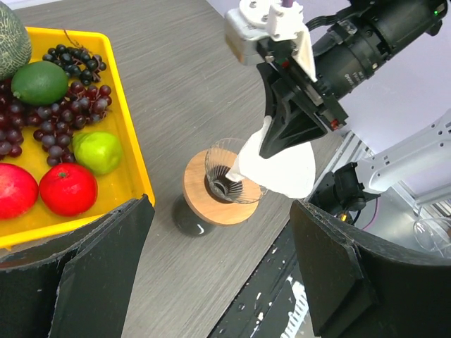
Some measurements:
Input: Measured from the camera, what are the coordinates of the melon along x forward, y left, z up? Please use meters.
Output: 0.392, 0.302, 0.189
